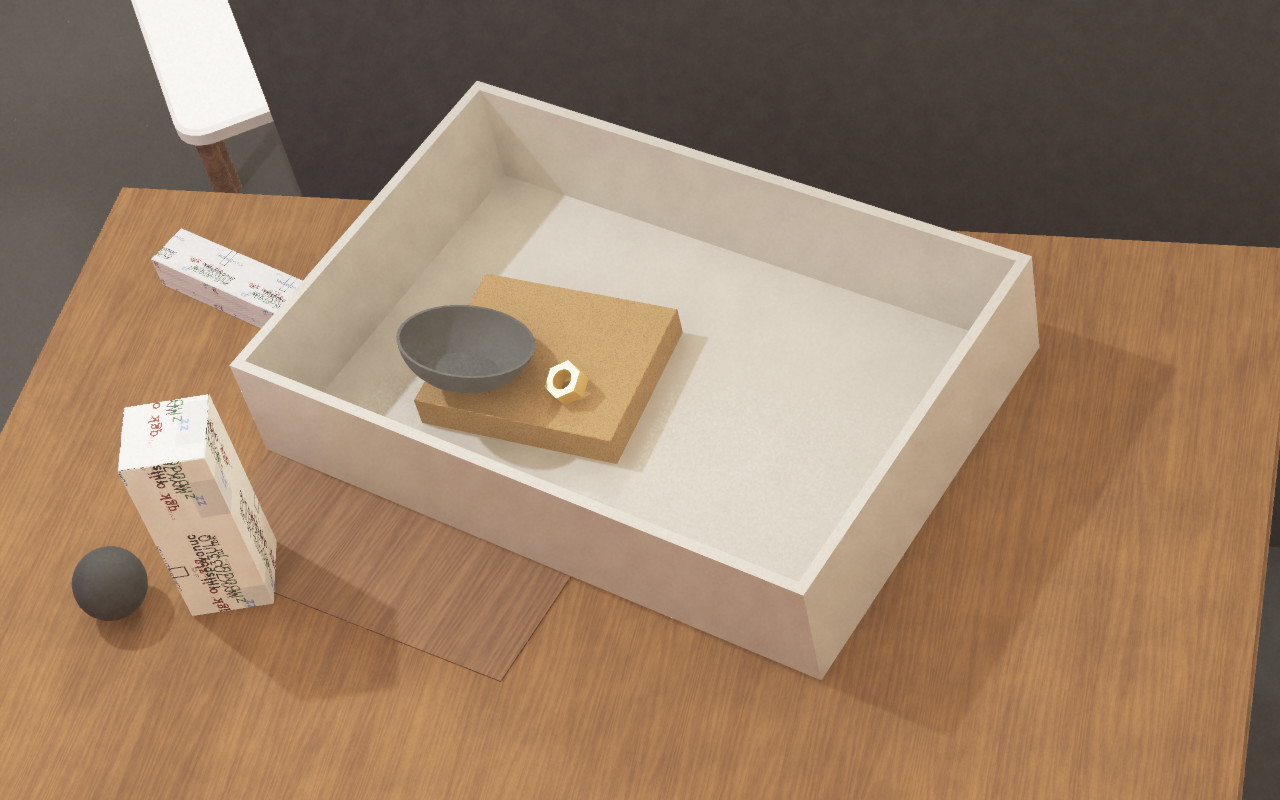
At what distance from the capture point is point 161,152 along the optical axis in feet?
13.444

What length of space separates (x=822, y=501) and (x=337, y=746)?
46.9cm

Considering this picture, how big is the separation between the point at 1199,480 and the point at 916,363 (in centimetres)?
28.3

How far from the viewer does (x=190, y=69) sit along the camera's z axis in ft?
11.463

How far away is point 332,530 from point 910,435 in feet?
1.797

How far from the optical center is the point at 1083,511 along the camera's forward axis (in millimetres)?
2212

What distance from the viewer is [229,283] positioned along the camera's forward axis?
251.8 cm

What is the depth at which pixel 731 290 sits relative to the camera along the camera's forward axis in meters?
2.443

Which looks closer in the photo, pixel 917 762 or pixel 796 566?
pixel 917 762

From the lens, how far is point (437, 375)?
90.60 inches

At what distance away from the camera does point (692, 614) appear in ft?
7.169

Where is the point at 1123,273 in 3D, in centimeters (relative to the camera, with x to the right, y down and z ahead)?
(44.5, -11.6, 237.9)

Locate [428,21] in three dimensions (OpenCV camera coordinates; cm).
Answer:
(-23.5, -42.1, 287.6)

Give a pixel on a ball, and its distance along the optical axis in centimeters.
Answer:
(109, 583), 227.1 centimeters

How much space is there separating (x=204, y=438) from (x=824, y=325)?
0.594 metres

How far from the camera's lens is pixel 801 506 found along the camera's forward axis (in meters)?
2.261

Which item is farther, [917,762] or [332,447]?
[332,447]

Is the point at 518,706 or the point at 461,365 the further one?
the point at 461,365
